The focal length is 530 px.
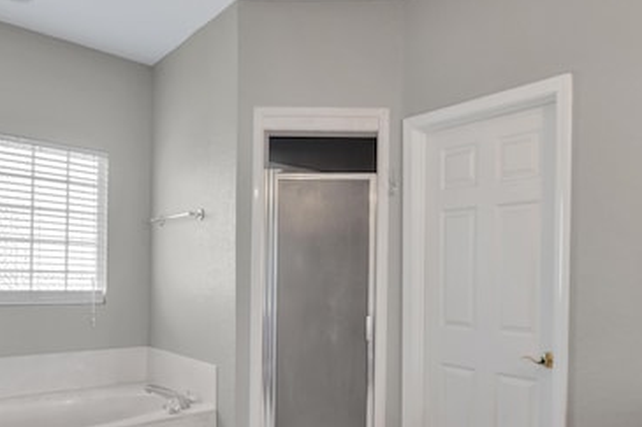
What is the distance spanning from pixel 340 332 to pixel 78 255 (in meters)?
1.96

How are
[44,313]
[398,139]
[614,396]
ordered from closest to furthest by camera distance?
[614,396], [398,139], [44,313]

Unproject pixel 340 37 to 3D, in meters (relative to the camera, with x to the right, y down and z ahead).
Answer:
(0.11, -0.94, 3.00)

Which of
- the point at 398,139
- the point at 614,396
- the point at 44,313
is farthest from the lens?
the point at 44,313

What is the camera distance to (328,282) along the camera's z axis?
2.99m

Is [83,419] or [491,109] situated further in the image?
[83,419]

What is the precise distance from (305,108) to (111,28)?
1482 mm

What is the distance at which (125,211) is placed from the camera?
392 cm

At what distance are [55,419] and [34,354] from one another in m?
0.44

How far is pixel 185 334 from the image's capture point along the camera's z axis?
345cm

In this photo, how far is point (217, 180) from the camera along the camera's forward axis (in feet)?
10.6

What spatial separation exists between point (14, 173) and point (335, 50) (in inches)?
85.4

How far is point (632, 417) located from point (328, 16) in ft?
7.96

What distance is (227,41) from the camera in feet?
10.5

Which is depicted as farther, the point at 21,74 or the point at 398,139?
the point at 21,74

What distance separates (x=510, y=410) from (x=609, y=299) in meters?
0.72

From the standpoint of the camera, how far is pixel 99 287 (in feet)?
12.3

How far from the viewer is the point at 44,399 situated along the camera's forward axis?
3315 mm

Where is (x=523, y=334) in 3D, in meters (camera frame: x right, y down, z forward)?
(0.90, 0.54, 2.28)

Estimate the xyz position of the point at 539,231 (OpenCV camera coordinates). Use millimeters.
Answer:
(950, 81, 2266)

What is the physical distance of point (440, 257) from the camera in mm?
2677

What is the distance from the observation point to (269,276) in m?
3.00

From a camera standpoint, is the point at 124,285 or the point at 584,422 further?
the point at 124,285
